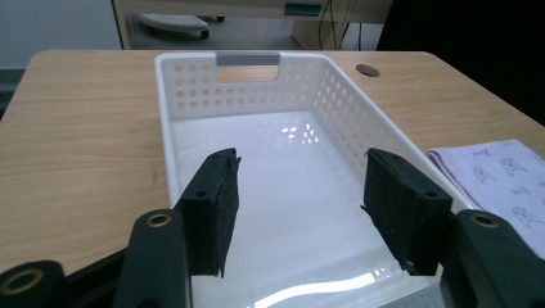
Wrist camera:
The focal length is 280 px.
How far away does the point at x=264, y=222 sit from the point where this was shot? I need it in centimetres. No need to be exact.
It's 26cm away.
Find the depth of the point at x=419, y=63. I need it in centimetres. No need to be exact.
About 62cm.
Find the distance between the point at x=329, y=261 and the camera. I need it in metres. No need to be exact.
0.25m or so.
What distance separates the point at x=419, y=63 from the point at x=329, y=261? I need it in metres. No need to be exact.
About 0.55m.
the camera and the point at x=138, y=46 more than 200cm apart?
no
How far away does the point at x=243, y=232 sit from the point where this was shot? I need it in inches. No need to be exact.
Roughly 10in.
